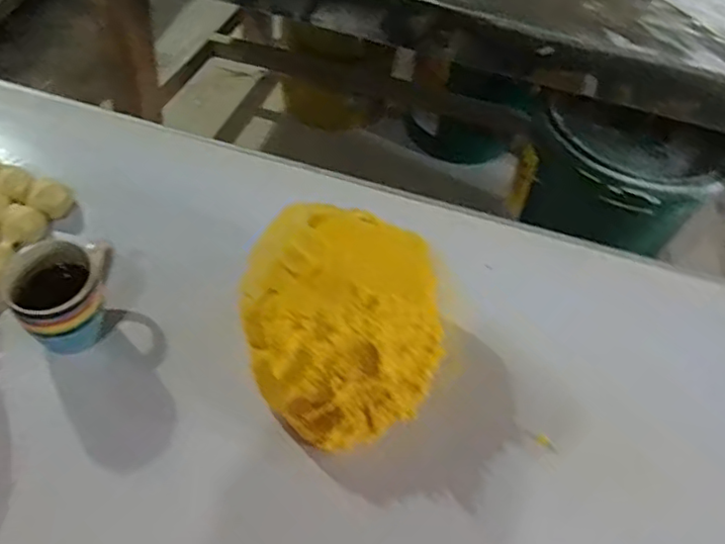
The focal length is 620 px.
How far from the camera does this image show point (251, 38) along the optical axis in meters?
2.057

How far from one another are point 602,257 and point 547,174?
70.4cm

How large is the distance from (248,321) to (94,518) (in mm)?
223

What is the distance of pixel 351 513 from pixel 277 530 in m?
0.072

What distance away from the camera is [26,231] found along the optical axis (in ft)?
2.313

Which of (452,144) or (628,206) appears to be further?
(452,144)

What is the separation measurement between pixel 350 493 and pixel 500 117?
166.5cm

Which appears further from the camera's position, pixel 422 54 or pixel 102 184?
pixel 422 54

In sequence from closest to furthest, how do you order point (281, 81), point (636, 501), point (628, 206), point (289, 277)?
point (289, 277) < point (636, 501) < point (628, 206) < point (281, 81)

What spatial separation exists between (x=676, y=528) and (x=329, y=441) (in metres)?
0.338

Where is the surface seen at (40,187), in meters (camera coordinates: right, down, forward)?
(-0.394, -0.104, 0.726)

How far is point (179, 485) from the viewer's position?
596mm

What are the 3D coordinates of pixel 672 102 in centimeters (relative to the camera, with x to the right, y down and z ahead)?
(63.7, -35.2, 127.9)

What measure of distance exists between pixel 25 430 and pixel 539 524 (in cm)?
50.5

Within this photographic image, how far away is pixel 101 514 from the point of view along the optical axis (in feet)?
1.883

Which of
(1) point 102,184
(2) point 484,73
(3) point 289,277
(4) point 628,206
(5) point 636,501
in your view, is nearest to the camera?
(3) point 289,277

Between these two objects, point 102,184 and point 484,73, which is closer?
point 102,184

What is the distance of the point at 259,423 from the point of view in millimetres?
627

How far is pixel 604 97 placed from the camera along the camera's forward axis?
1.335m

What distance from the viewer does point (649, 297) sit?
0.744 meters

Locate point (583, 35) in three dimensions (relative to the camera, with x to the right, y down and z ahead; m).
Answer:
(0.427, -0.458, 1.178)

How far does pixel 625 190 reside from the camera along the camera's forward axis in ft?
4.142

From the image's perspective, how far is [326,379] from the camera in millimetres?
594
